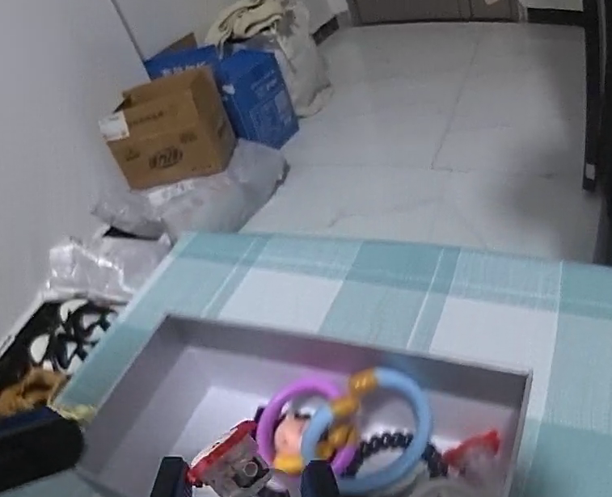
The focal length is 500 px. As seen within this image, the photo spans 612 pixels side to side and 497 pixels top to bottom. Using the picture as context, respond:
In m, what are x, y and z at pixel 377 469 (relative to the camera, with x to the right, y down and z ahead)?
(0.036, 0.103, 0.219)

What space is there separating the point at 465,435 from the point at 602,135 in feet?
1.597

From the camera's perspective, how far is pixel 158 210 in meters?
1.126

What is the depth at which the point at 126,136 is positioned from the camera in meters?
1.125

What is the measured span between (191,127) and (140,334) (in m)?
0.854

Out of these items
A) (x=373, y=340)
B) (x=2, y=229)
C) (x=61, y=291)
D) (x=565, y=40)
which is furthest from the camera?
(x=565, y=40)

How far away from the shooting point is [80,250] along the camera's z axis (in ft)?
3.463

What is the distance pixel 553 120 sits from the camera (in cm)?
129.3

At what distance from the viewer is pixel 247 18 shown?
1346mm

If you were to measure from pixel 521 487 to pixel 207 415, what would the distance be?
17.5 centimetres

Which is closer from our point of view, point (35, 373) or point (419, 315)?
point (419, 315)

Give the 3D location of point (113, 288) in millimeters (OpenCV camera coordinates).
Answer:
(-424, 80, 1046)

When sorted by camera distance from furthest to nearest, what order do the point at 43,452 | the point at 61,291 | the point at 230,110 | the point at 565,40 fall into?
the point at 565,40, the point at 230,110, the point at 61,291, the point at 43,452

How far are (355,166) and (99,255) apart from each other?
2.225 feet

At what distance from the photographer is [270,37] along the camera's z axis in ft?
4.567

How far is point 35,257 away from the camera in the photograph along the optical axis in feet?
3.457

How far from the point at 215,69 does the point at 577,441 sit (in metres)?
1.235

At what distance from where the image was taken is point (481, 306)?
288 mm

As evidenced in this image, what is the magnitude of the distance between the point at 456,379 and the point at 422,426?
0.029 m

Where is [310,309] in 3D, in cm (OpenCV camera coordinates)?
(0.3, 3.9, 32.1)

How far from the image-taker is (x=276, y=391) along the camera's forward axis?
0.850ft

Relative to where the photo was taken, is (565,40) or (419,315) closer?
(419,315)

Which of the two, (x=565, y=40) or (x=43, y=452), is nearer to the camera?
(x=43, y=452)
